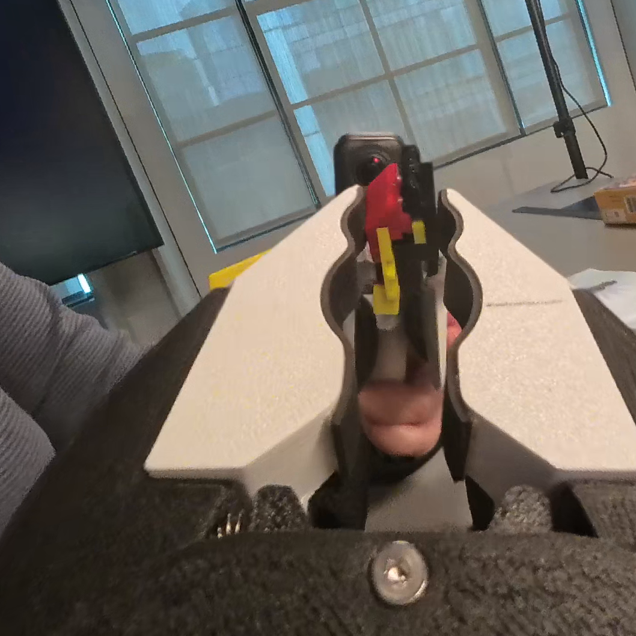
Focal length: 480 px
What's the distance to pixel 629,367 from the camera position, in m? About 0.073m.
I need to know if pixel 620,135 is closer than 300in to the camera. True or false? True.
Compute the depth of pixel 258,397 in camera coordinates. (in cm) About 7.9cm.
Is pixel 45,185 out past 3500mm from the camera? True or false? False.
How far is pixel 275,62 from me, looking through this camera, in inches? About 117.1in.
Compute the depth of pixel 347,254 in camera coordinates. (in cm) About 10.4cm.
